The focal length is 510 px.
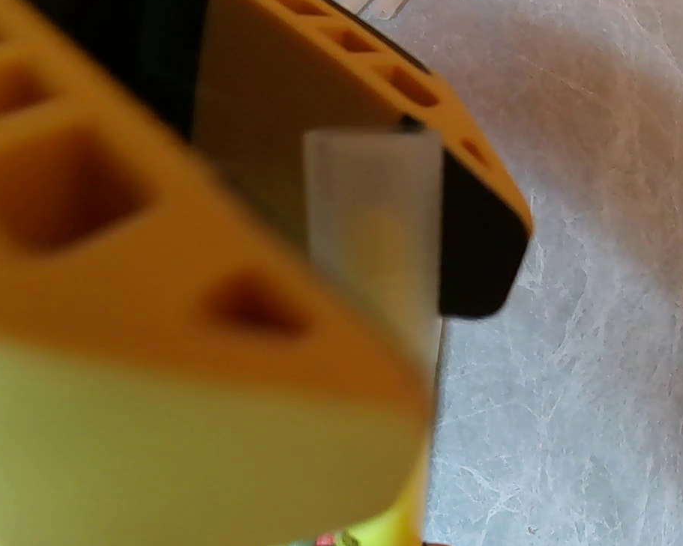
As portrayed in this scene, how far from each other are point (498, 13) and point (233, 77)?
0.973ft

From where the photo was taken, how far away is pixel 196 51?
77 millimetres

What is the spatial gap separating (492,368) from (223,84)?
7.38 inches

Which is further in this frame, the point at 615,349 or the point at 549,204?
the point at 549,204

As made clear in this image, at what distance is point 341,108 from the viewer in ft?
0.218

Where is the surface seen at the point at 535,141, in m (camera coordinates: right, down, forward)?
(0.105, -0.073, 0.254)

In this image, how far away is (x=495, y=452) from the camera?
0.684ft

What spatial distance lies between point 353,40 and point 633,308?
7.44 inches

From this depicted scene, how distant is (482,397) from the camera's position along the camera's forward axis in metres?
0.220

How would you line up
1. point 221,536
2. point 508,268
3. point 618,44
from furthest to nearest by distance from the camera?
point 618,44
point 508,268
point 221,536

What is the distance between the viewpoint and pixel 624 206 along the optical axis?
0.720 ft

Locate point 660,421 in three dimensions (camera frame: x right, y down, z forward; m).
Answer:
(0.139, 0.063, 0.179)

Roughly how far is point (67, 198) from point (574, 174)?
25.2 cm

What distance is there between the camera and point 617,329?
20.2 centimetres

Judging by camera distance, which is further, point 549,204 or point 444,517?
point 549,204

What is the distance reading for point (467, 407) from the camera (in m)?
0.222

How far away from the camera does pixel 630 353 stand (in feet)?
0.644
